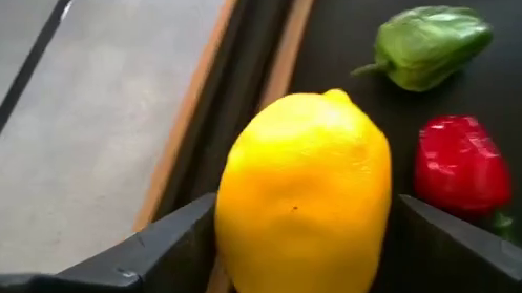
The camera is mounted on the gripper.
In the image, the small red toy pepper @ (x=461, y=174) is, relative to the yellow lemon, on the right.
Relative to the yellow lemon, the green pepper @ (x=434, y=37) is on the right in the image.
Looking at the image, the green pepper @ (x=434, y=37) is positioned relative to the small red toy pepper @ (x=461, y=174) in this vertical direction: up.
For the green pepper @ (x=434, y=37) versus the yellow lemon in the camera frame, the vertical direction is up.
